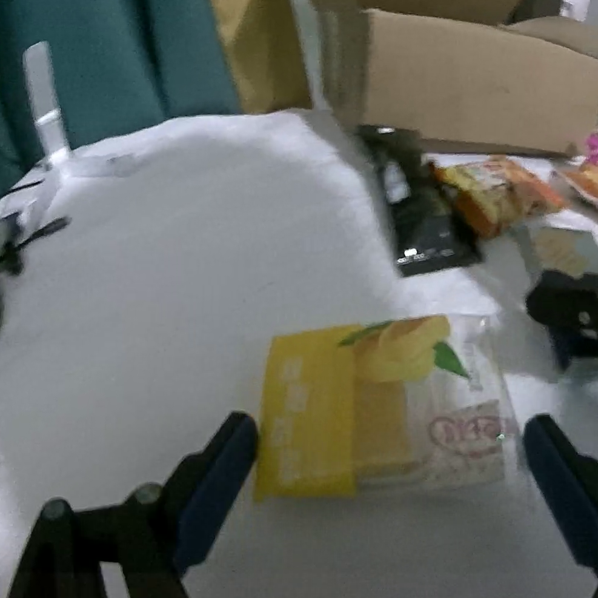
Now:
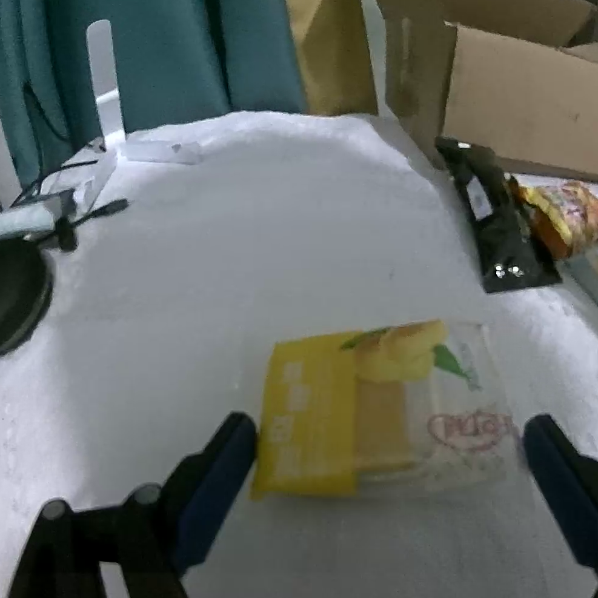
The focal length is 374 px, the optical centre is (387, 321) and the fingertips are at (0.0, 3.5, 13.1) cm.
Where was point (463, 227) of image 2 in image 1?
[382, 213]
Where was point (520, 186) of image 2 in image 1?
[438, 166]
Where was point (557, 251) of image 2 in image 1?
[481, 229]
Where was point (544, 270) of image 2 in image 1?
[466, 249]
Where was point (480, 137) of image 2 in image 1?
[404, 121]
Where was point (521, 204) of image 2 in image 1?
[441, 184]
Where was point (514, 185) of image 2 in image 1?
[432, 166]
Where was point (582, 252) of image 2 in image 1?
[511, 228]
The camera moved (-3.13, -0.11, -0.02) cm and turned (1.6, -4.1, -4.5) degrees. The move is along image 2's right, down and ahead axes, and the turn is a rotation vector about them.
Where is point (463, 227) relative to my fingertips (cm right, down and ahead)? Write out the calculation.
Match in image 1: (382, 213)
Lens distortion: small
With the camera's turn undone = (382, 213) rotated by (-1.6, 4.1, 4.5) degrees = (417, 225)
Parallax in x = 417 − 463 = -46 px
Pixels from centre = 417 − 387 = 30 px
Depth = (focal length × move right − pixels from centre × move ahead) ÷ parallax = (374 × (-3.13) − 30 × (-0.02)) ÷ (-46) = (-1170.62 − (-0.6)) ÷ (-46) = -1170.02 ÷ (-46) = 25.4 cm
Right of the camera ≈ 5.4 cm
Down from the camera ≈ -6.6 cm
Offset = (right, down, depth) − fingertips = (5.4, -6.6, 25.4) − (0.0, 3.5, 13.1) = (5.4, -10.1, 12.3) cm
Between the fingers? no
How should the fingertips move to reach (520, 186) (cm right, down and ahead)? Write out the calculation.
Match in image 1: (438, 166)
Lens distortion: too large to triangulate
Estimated depth ≈ 22.5 cm
Right of the camera ≈ 8.8 cm
Down from the camera ≈ -8.9 cm
Offset = (right, down, depth) − fingertips = (8.8, -8.9, 22.5) − (0.0, 3.5, 13.1) = (8.8, -12.4, 9.4) cm
Between the fingers? no
